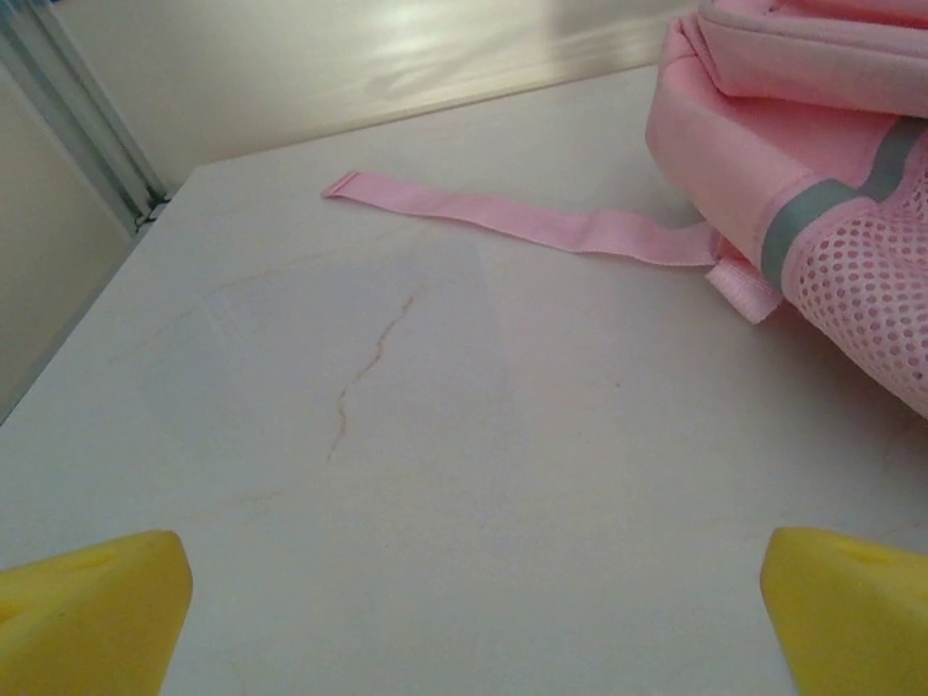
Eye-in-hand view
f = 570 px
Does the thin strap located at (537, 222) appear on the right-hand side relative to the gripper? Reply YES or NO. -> YES
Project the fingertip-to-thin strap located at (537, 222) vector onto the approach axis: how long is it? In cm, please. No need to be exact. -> 23
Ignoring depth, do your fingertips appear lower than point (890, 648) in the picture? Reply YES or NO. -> NO
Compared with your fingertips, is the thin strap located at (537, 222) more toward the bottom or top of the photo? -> top
